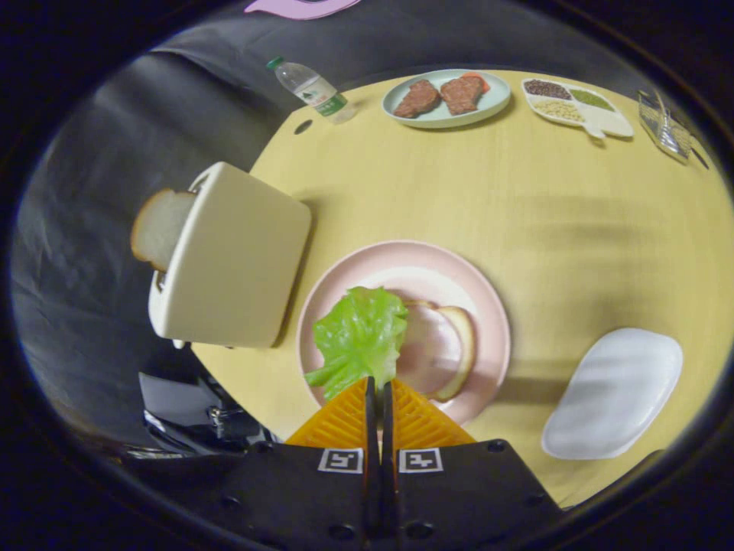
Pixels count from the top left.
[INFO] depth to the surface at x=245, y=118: 23 in.
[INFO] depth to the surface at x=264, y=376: 13 in.
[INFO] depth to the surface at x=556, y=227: 7 in.
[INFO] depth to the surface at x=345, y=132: 16 in.
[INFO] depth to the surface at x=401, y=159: 12 in.
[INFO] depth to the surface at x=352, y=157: 14 in.
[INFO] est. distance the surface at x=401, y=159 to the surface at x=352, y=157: 4 in.
